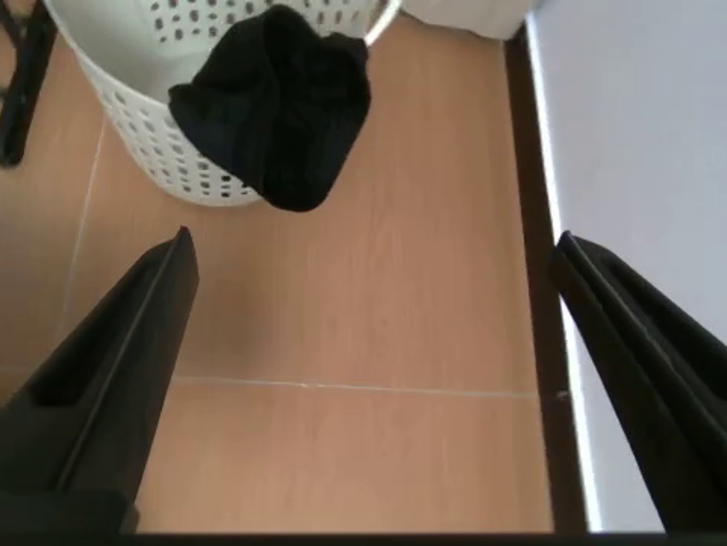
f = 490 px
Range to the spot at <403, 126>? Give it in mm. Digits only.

1025

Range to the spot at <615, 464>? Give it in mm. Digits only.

754

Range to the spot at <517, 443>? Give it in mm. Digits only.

851

